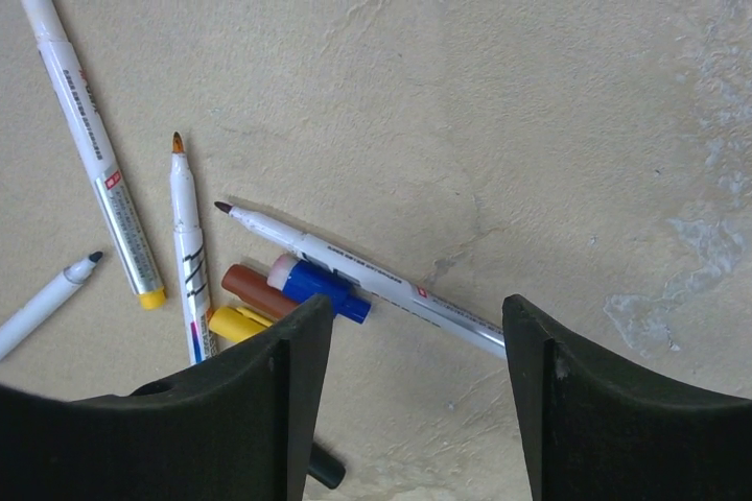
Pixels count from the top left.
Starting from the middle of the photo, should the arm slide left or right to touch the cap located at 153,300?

left

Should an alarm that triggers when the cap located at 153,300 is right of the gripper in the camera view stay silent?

yes

